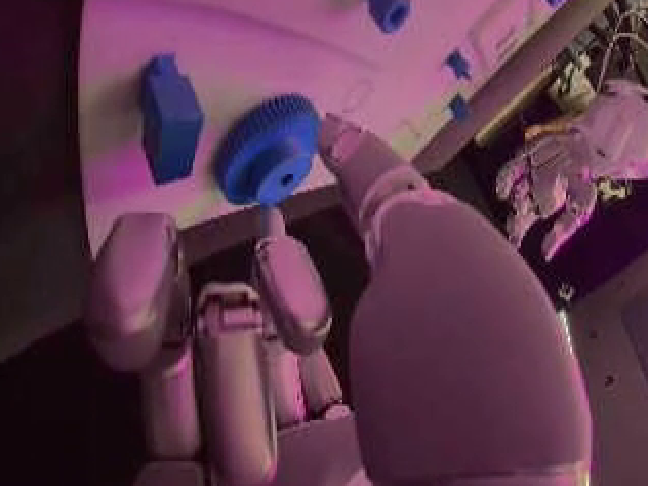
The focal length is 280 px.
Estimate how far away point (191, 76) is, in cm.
7.5
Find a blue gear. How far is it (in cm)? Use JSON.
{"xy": [267, 146], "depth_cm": 12.0}
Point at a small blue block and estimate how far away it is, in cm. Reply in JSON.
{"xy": [171, 113], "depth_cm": 5.7}
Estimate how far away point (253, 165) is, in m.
0.12
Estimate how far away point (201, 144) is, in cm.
10.5
